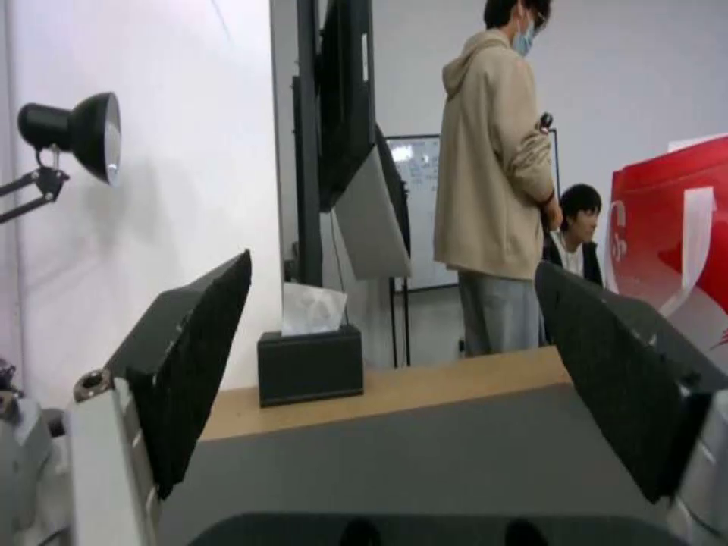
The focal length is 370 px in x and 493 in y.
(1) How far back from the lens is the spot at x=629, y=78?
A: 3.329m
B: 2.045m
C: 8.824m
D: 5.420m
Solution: A: 3.329m
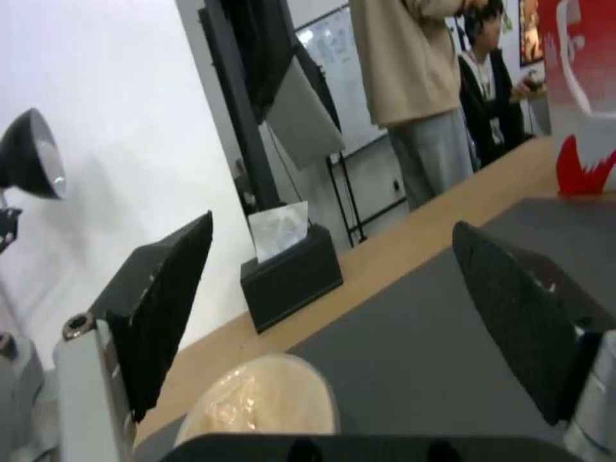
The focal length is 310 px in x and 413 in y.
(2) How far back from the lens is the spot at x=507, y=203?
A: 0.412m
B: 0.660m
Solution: B: 0.660m
